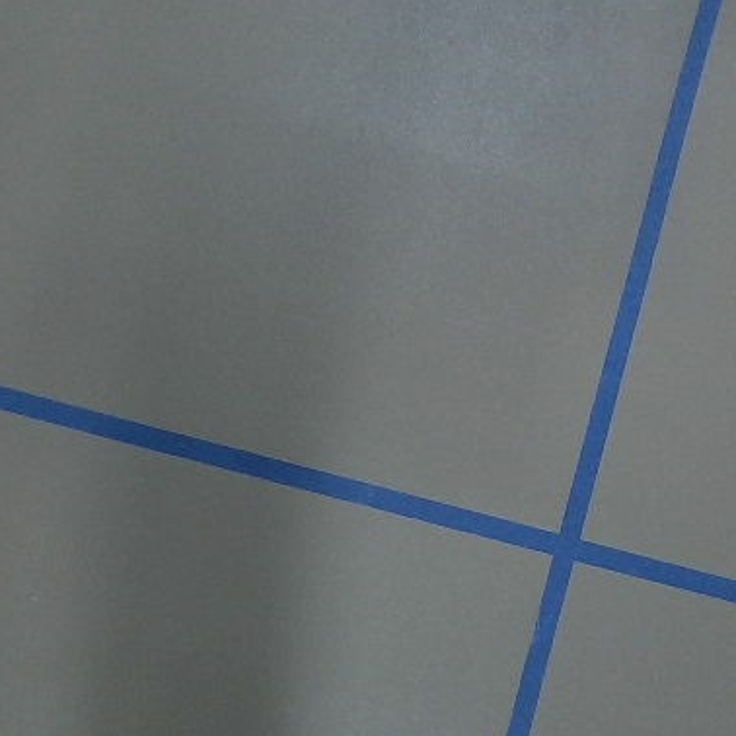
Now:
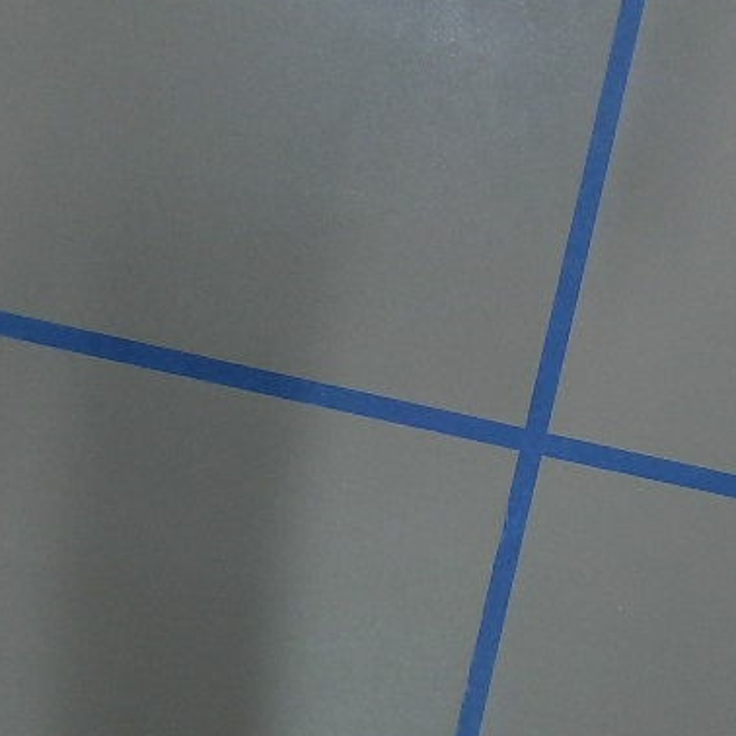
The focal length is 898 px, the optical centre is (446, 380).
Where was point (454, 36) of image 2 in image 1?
[508, 167]
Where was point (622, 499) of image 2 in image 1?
[648, 605]
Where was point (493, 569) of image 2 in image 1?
[524, 668]
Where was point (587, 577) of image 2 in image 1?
[612, 679]
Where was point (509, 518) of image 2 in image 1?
[541, 620]
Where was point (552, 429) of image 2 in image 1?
[585, 536]
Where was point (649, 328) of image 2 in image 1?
[679, 444]
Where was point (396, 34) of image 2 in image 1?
[454, 163]
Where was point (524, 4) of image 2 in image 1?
[573, 140]
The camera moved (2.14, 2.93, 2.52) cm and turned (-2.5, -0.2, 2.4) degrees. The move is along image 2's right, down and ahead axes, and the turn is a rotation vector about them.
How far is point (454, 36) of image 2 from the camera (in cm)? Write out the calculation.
Same point in image 1: (508, 167)
Lens distortion: small
Corrected for the turn = (508, 167) rotated by (2.5, 0.2, -2.4) degrees = (502, 123)
Disparity in y = 123 − 36 = 87 px
Pixels from centre = 123 − 380 = -257 px
Depth = (focal length × move down − pixels from centre × move ahead) / disparity = (898 × 2.93 − (-257) × 2.52) / 87 = (2631.14 − (-647.64)) / 87 = 3278.78 / 87 = 37.7 cm
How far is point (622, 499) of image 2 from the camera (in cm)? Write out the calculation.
Same point in image 1: (648, 605)
Lens distortion: small
Corrected for the turn = (648, 605) rotated by (2.5, 0.2, -2.4) degrees = (658, 555)
Disparity in y = 555 − 499 = 56 px
Pixels from centre = 555 − 380 = 175 px
Depth = (focal length × move down − pixels from centre × move ahead) / disparity = (898 × 2.93 − 175 × 2.52) / 56 = (2631.14 − 441) / 56 = 2190.14 / 56 = 39.1 cm
